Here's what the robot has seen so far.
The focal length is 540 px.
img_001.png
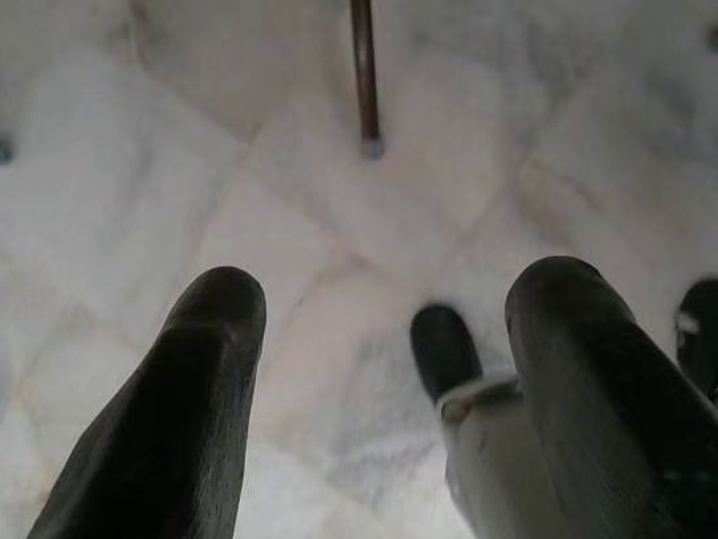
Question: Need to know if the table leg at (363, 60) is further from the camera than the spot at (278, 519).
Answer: No.

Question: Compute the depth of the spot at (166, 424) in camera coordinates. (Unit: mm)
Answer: 62 millimeters.

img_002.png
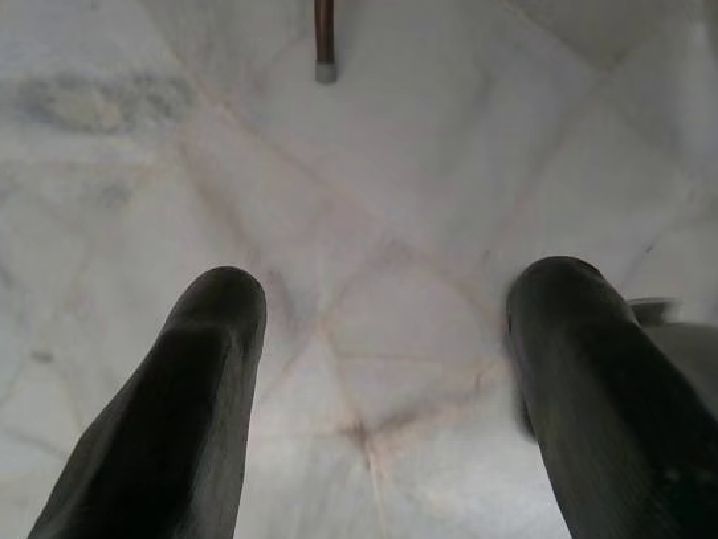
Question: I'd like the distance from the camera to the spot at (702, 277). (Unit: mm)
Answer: 577 millimeters.

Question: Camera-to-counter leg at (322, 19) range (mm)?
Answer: 562 millimeters.

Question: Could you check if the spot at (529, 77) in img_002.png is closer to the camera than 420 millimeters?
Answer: No.

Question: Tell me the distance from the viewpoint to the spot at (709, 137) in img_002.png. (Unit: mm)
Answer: 568 millimeters.

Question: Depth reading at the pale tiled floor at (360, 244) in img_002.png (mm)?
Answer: 633 millimeters.

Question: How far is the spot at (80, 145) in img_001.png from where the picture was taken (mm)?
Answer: 640 millimeters.

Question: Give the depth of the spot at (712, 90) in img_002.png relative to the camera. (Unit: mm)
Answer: 566 millimeters.

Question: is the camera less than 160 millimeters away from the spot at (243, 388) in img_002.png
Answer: Yes.

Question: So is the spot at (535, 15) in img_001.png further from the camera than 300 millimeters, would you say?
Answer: Yes.

